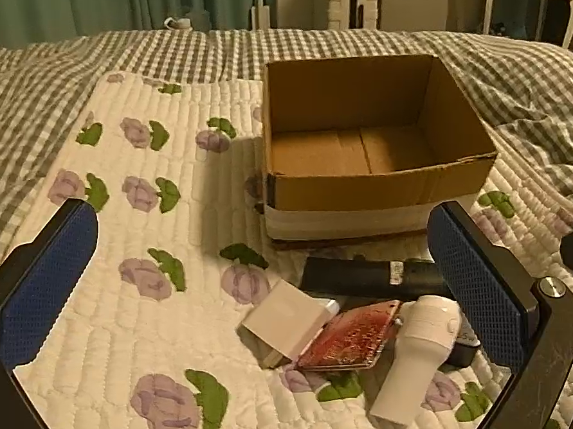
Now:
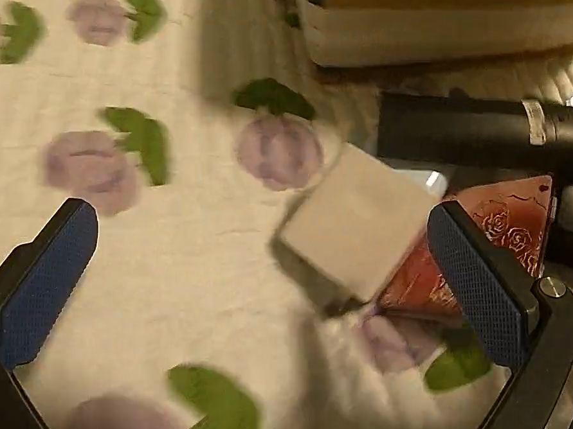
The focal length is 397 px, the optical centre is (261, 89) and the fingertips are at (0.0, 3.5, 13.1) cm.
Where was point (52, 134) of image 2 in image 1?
[120, 257]
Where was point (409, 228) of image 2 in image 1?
[313, 325]
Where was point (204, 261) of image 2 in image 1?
[202, 330]
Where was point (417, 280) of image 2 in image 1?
[317, 351]
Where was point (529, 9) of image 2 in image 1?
[401, 208]
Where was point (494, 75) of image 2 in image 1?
[387, 246]
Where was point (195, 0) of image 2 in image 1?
[199, 190]
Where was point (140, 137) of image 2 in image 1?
[169, 266]
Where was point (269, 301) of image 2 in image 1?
[234, 353]
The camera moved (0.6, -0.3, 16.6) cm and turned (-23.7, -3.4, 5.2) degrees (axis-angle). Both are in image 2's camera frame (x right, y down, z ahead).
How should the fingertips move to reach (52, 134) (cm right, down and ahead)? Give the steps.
Match in image 1: (120, 257)
Lens distortion: significant, but it mostly cancels in the depth
Without the rotation = (120, 257) rotated by (23.7, 3.4, -5.2) degrees = (164, 92)
Parallax in x = 164 - 52 = 112 px
Pixels from centre = 164 - 261 = -97 px
Depth = (focal length × move right - pixels from centre × move ahead) / parallax = (397 × 0.6 - (-97) × 16.6) / 112 = (238.2 - (-1610.2)) / 112 = 1848.4 / 112 = 16.5 cm
Right of the camera ≈ -9.7 cm
Down from the camera ≈ 2.1 cm
Offset = (right, down, depth) - fingertips = (-9.7, 2.1, 16.5) - (0.0, 3.5, 13.1) = (-9.7, -1.4, 3.4) cm
Would the fingertips close on that exact spot? no
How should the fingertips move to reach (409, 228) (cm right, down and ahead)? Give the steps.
Match in image 1: (313, 325)
Lens distortion: too large to triangulate
Depth by eye ≈ 14.1 cm
Right of the camera ≈ 5.8 cm
Down from the camera ≈ 5.5 cm
Offset = (right, down, depth) - fingertips = (5.8, 5.5, 14.1) - (0.0, 3.5, 13.1) = (5.8, 2.0, 1.0) cm
Would the fingertips close on that exact spot? no
